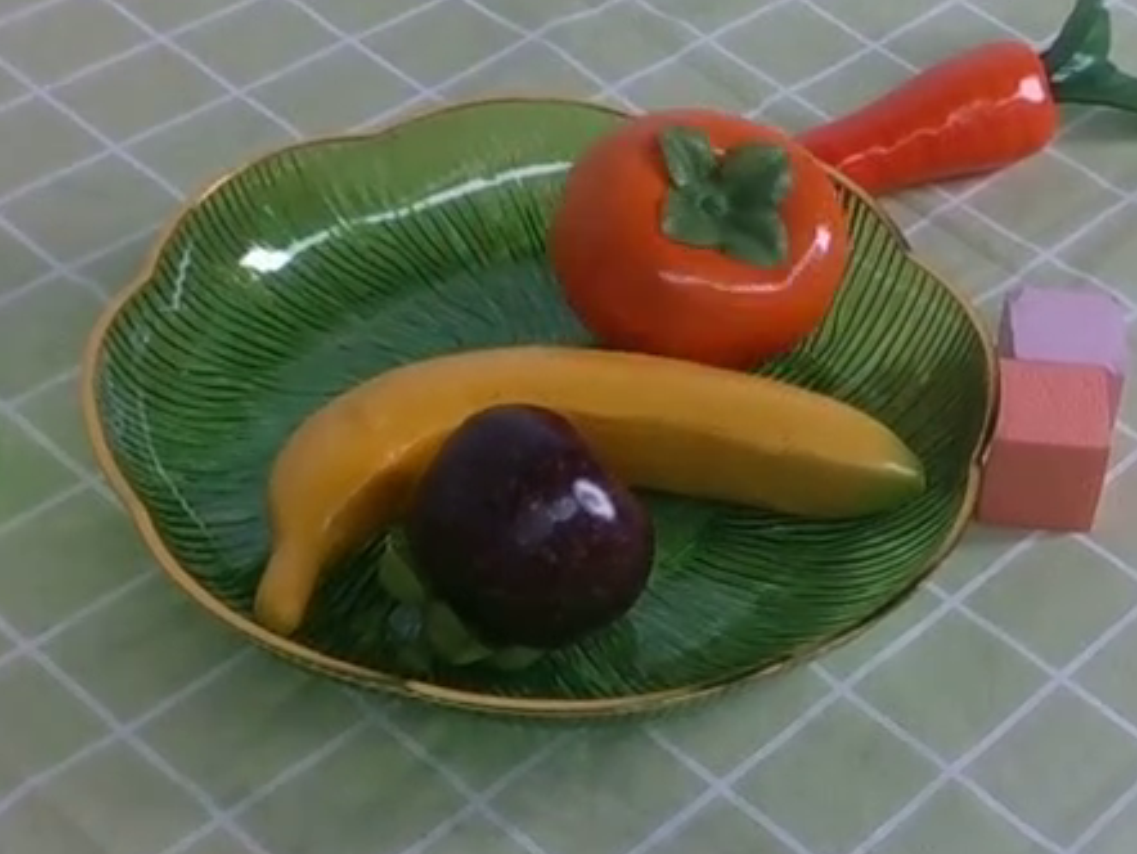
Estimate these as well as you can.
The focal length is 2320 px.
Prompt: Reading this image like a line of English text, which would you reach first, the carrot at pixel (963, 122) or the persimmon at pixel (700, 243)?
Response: The persimmon.

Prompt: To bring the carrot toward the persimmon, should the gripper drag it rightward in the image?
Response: No.

